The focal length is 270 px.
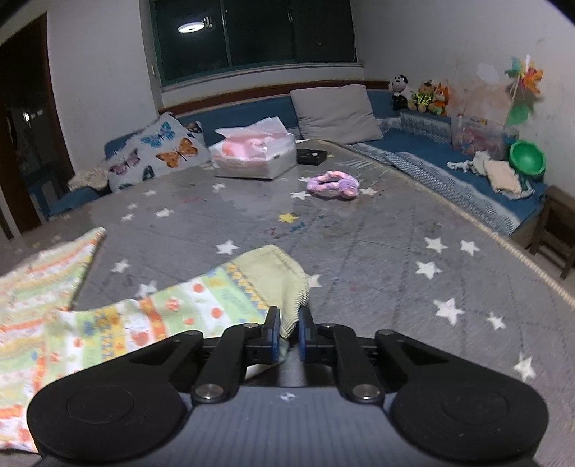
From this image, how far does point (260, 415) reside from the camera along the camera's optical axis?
0.154 feet

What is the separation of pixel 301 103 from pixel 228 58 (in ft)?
3.643

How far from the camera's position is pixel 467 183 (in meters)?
1.009

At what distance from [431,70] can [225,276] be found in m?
2.268

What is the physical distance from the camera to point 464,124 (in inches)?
49.36

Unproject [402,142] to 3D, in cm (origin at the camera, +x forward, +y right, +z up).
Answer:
(159.3, 78.1, 72.6)

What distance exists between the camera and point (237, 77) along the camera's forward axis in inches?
78.37

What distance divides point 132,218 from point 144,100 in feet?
5.631

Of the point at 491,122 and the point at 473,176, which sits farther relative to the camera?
the point at 491,122

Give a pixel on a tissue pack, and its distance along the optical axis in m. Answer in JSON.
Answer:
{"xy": [254, 154], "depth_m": 0.376}

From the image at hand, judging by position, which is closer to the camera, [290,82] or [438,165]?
[438,165]

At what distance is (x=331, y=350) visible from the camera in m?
0.091

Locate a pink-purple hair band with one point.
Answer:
(332, 184)

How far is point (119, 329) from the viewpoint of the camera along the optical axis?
17.3cm

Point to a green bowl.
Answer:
(526, 158)

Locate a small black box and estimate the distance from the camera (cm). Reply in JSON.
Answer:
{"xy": [311, 156], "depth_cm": 42.9}

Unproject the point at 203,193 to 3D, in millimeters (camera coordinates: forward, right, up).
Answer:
(385, -128, 85)

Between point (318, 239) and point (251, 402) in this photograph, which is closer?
point (251, 402)

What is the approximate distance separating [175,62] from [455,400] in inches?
109.17

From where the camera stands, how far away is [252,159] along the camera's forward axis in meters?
0.378

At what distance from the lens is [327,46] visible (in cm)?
219.2
